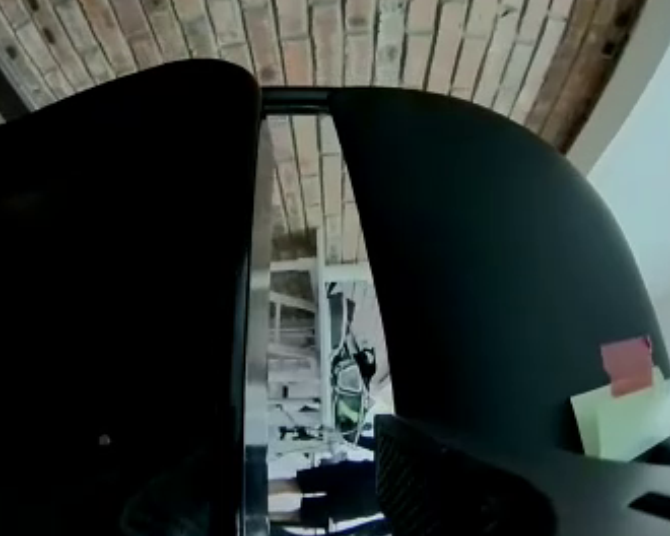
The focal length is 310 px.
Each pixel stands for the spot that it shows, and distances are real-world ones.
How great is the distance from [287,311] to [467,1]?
0.905 meters

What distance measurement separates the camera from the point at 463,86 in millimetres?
575

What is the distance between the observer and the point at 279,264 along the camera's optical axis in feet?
3.046

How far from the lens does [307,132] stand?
65.8cm

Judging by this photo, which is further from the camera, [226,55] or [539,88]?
[539,88]

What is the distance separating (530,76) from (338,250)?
2.533ft

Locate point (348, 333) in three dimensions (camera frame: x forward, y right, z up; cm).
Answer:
(109.9, 4.9, -24.0)

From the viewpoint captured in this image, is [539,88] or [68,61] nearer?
[68,61]

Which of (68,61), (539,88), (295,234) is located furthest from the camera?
(295,234)

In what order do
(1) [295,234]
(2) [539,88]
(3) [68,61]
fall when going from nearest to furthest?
(3) [68,61] < (2) [539,88] < (1) [295,234]

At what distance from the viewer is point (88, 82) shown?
45.6cm

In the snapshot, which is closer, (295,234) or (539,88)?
(539,88)

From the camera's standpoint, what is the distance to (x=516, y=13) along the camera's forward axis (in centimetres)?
43.2

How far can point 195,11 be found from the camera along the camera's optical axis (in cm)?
39.7

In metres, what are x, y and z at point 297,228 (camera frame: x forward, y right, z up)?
(0.962, -0.119, 0.127)

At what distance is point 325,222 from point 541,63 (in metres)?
0.697

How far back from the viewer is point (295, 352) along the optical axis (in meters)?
0.832

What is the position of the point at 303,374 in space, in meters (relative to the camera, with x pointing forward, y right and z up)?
(0.772, -0.080, -0.279)

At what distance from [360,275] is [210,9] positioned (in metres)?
0.928

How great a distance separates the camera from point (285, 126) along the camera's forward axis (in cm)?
63.6

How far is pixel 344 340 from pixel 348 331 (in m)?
0.040

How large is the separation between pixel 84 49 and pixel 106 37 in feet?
0.191

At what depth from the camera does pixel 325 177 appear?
78.6cm
